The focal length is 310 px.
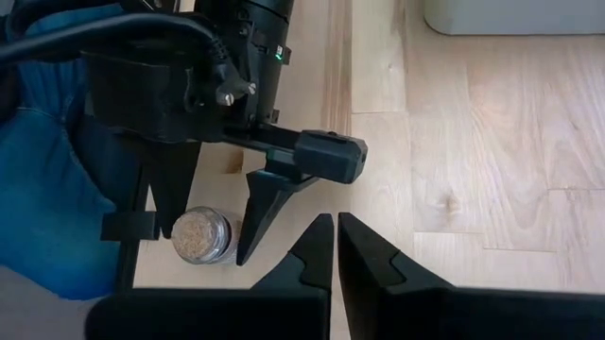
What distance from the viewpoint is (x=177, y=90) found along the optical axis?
12.1 centimetres

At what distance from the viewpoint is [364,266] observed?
0.068 m

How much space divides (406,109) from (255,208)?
0.150 metres

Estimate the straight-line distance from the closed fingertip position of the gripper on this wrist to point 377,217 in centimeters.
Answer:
13.5

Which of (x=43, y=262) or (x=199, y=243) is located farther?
(x=43, y=262)

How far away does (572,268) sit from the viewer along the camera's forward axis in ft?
0.664

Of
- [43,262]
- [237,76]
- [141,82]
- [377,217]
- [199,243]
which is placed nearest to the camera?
[141,82]

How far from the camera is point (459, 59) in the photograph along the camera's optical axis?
25.2 cm

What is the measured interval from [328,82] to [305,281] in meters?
0.234

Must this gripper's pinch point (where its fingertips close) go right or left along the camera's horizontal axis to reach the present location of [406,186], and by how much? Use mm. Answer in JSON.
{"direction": "right", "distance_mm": 67}

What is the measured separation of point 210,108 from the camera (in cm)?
13.9

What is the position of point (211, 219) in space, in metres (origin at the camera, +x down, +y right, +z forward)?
(0.033, -0.063, 0.205)

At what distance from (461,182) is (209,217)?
0.607 ft

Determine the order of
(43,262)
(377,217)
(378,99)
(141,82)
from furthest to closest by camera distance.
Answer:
(43,262) > (378,99) > (377,217) > (141,82)

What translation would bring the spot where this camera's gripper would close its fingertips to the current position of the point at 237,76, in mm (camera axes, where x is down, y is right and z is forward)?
(-64, -42, 35)

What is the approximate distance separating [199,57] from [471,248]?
8.37 inches

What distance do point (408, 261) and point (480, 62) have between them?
241 mm

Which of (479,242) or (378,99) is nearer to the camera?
(479,242)

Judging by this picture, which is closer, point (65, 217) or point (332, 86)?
point (332, 86)

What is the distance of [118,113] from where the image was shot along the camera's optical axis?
0.131 metres

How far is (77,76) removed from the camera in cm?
53.9

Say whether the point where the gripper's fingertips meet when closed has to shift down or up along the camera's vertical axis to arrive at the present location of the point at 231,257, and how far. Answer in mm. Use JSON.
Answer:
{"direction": "down", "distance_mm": 48}

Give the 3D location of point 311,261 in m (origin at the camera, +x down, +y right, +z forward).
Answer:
(0.020, 0.001, 0.069)

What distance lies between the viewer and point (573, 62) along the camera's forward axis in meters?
0.234

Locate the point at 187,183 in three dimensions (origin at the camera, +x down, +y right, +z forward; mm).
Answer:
(9, -88, 229)

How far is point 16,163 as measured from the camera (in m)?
0.529

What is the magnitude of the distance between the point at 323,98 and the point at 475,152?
0.129 meters
